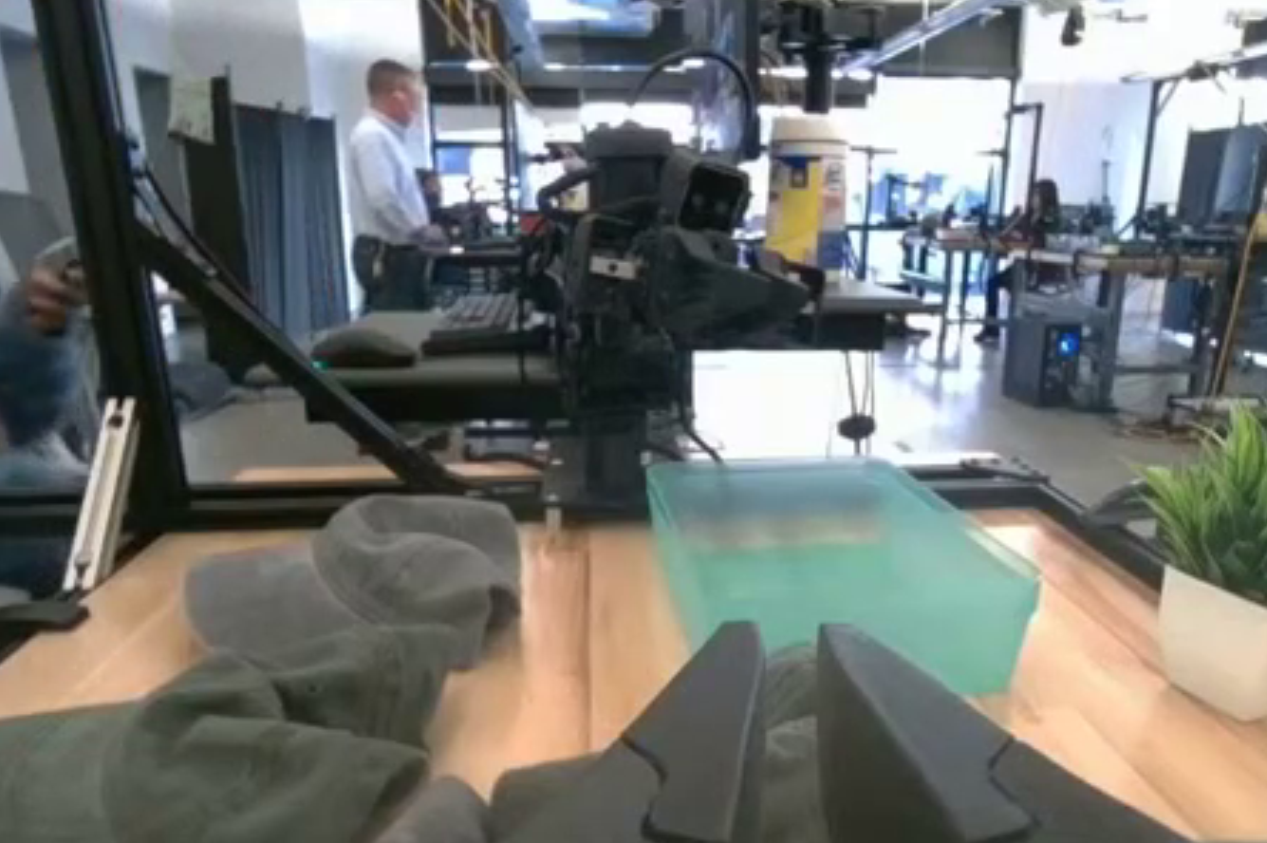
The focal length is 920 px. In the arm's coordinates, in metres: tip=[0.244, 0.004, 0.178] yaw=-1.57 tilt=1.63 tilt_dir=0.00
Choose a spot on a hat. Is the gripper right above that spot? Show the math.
Hat: at (263, 764)
Spot straight below the gripper: below the image
Error right in the image ≈ -0.173 m
Error up in the image ≈ 0.194 m
Image right, in the arm's axes = (cos(yaw), sin(yaw)) = (cos(-1.57), sin(-1.57)) = (0.001, -1.000)
Image up, in the arm's axes = (-sin(yaw), cos(yaw)) = (1.000, 0.001)
Move = error right × image right + error up × image up = -0.173 × (0.001, -1.000) + 0.194 × (1.000, 0.001) = (0.194, 0.173) m
Target = tip + move = (0.244, 0.004) + (0.194, 0.173) = (0.438, 0.177) m
Distance to move = √(0.194² + 0.173²) = 0.260 m
Lined up (within 0.02 m)? 0.260 ≥ 0.02, so no
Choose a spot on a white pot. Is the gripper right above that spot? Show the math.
White pot: at (1248, 653)
Spot straight below the gripper: below the image
Error right in the image ≈ 0.262 m
Error up in the image ≈ 0.321 m
Image right, in the arm's axes = (cos(yaw), sin(yaw)) = (cos(-1.57), sin(-1.57)) = (0.001, -1.000)
Image up, in the arm's axes = (-sin(yaw), cos(yaw)) = (1.000, 0.001)
Move = error right × image right + error up × image up = 0.262 × (0.001, -1.000) + 0.321 × (1.000, 0.001) = (0.321, -0.262) m
Target = tip + move = (0.244, 0.004) + (0.321, -0.262) = (0.565, -0.258) m
Distance to move = √(0.321² + (-0.262)²) = 0.414 m
Lined up (within 0.02 m)? 0.414 ≥ 0.02, so no
